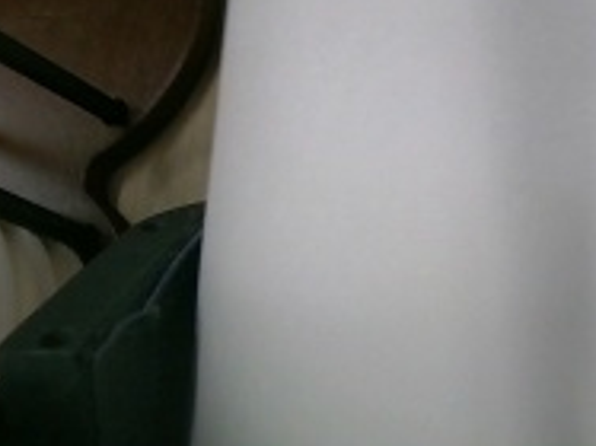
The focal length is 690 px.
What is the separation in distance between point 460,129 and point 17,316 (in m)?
0.138

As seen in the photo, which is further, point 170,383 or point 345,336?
point 170,383

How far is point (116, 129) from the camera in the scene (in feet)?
0.692

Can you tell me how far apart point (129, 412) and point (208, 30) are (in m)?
0.162

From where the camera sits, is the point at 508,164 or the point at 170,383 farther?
the point at 170,383

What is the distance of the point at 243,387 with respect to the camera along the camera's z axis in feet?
0.216

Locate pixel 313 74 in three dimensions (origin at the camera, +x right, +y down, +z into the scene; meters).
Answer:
(0.002, -0.013, 0.062)

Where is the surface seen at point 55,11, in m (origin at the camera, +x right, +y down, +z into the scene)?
(-0.074, -0.067, 0.232)

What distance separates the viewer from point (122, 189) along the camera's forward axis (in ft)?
0.712

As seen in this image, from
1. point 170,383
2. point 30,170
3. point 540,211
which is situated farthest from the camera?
point 30,170

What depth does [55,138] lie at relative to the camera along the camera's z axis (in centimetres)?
21.7

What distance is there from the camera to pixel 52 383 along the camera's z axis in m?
0.067

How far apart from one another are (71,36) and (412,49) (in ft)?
0.628

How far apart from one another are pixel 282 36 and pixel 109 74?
0.163m

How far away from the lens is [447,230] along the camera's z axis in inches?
2.15

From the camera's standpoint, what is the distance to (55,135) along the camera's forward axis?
21.7cm

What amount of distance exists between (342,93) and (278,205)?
0.037 feet

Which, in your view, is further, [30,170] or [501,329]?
[30,170]

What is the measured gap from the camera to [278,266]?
0.206 ft

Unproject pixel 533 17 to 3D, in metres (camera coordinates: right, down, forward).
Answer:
(0.019, -0.017, 0.054)

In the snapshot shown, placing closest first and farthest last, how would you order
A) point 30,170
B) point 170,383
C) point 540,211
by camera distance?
point 540,211, point 170,383, point 30,170

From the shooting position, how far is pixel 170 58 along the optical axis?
8.29 inches
